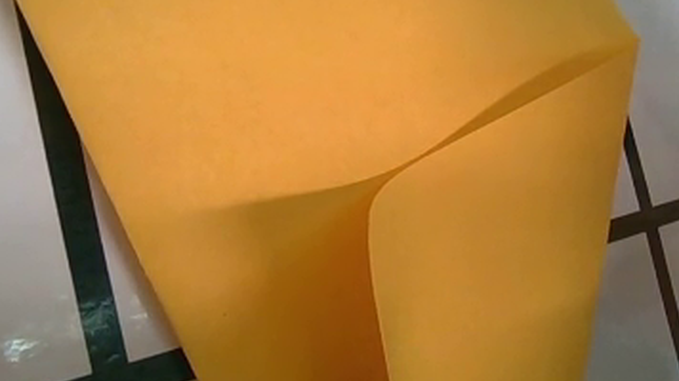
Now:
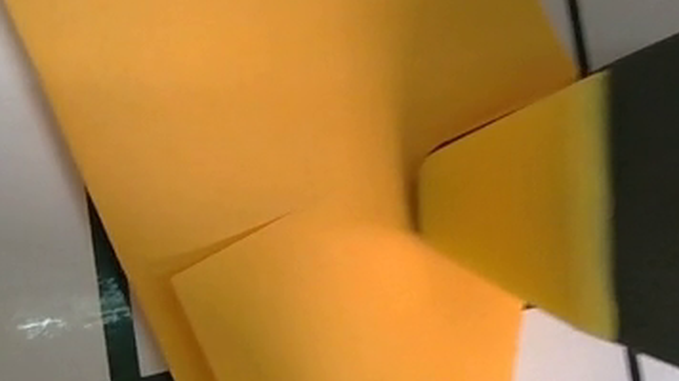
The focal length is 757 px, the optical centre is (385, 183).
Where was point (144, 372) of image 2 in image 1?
[134, 356]
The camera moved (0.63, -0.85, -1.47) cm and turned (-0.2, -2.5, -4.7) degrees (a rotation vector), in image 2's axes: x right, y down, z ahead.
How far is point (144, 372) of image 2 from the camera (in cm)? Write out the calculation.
Same point in image 1: (134, 356)
Lens distortion: small
Without the rotation = (134, 356) rotated by (0.2, 2.5, 4.7) degrees = (157, 331)
Parallax in y = 331 - 372 = -41 px
Pixels from centre = 331 - 183 = 148 px
Depth = (focal length × move down - pixels from centre × move ahead) / parallax = (757 × (-0.85) - 148 × (-1.47)) / (-41) = (-643.45 - (-217.56)) / (-41) = -425.89 / (-41) = 10.4 cm
